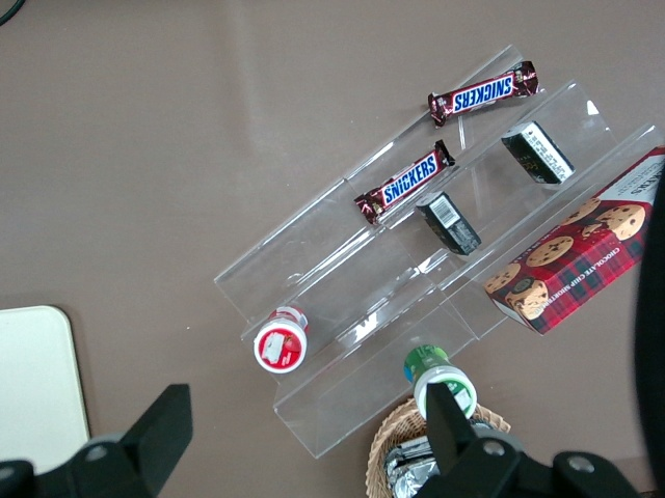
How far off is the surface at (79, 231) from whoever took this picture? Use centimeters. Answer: Approx. 58.0 cm.
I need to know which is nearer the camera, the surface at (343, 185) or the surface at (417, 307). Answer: The surface at (417, 307).
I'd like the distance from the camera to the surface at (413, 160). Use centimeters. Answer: Approx. 57.4 cm.
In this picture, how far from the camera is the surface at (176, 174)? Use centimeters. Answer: Approx. 57.5 cm.
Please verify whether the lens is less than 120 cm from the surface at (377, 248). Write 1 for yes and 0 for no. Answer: 1
